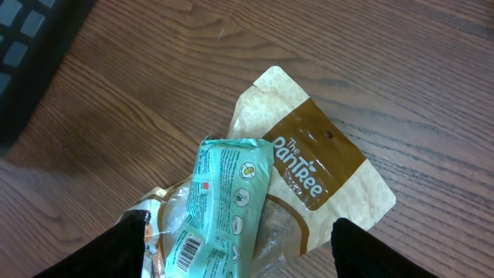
<question>How far are you from the teal packet at (211, 253)? Measure from the fingertips. I need it in mm.</question>
<answer>104</answer>
<question>How far must the jaws travel forward to reach the level of the barcode at (191, 246), in mm?</question>
<answer>72</answer>
<question>How far do I shift left or right to line up with the barcode at (191, 246), in mm? Use signs: + is right.</question>
<answer>-43</answer>
